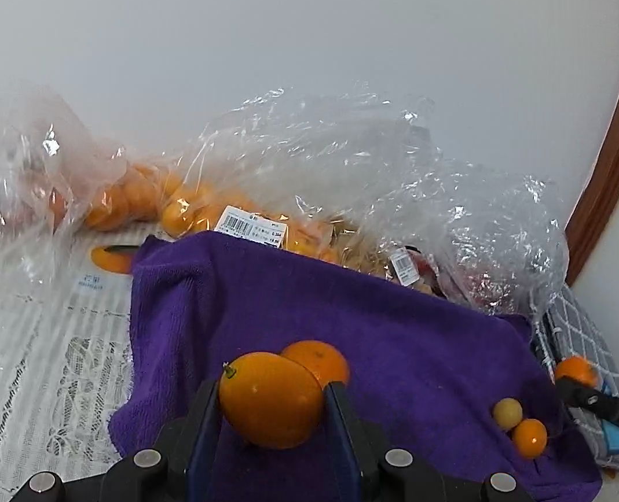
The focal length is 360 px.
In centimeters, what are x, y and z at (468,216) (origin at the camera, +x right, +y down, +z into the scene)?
(18.7, -4.5, 38.9)

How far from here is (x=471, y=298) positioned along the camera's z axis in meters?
0.375

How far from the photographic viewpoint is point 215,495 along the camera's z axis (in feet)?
0.393

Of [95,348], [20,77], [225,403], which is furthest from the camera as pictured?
[20,77]

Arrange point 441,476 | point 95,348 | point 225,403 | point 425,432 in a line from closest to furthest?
point 441,476 < point 225,403 < point 95,348 < point 425,432

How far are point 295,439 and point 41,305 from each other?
6.83 inches

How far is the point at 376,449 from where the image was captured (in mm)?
77

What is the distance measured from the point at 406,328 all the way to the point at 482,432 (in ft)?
0.371

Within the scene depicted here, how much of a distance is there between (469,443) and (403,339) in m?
0.105

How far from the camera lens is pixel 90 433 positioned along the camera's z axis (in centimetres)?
12.2

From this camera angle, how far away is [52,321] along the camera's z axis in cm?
16.3

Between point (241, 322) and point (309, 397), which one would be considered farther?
point (241, 322)

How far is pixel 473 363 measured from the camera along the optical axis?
0.983ft

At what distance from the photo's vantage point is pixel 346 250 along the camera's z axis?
1.113 feet

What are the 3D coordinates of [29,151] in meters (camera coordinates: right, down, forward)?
(-0.188, -0.078, 0.183)

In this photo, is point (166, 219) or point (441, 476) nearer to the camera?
point (441, 476)

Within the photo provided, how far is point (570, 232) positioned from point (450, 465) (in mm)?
632

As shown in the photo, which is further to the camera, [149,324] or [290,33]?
[290,33]

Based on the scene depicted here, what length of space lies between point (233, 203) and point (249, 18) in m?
0.205

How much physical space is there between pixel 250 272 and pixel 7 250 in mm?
173

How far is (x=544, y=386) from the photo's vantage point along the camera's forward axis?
0.268 meters

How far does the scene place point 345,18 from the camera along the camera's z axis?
337 mm

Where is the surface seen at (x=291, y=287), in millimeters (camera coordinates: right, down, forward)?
(-13, 27, 263)
